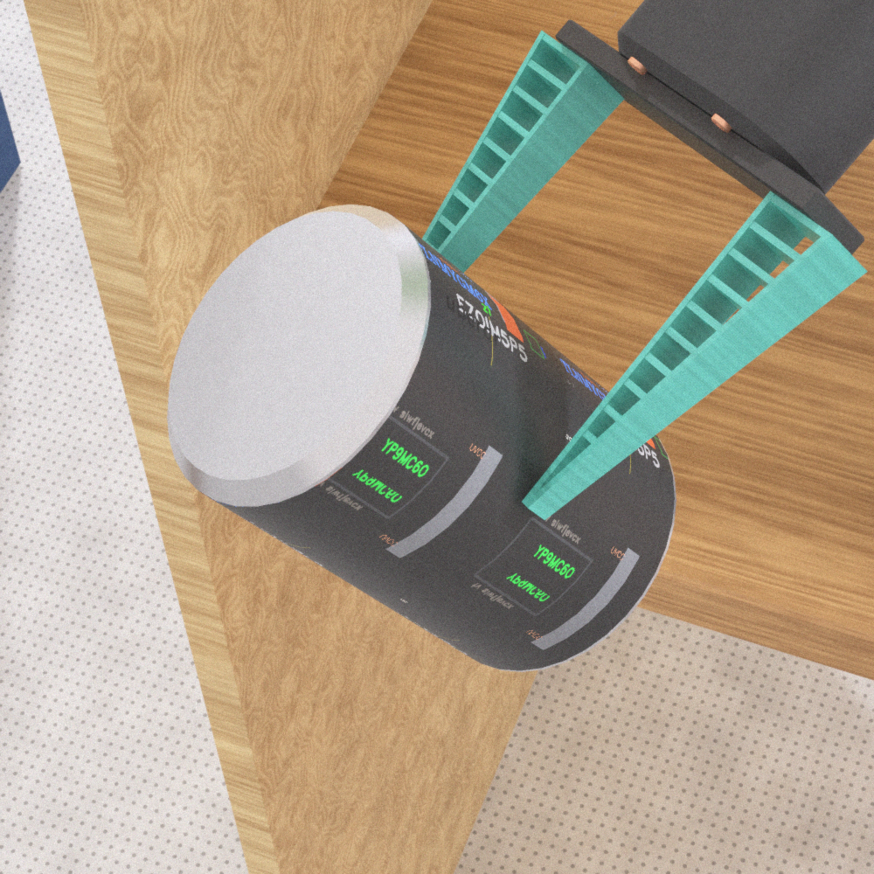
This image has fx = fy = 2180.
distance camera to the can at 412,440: 18.1 inches
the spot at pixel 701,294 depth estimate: 18.8 inches
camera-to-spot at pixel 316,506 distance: 18.3 inches
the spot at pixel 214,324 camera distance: 19.5 inches
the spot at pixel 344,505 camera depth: 18.3 inches
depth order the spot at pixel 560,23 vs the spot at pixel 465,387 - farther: the spot at pixel 560,23
